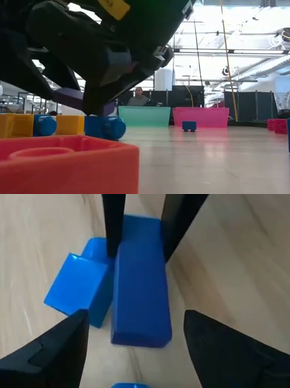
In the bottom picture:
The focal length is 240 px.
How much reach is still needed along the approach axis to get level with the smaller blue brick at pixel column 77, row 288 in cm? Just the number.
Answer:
4.3
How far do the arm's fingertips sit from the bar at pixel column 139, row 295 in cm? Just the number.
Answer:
1.3
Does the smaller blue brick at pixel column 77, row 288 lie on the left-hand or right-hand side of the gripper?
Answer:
left
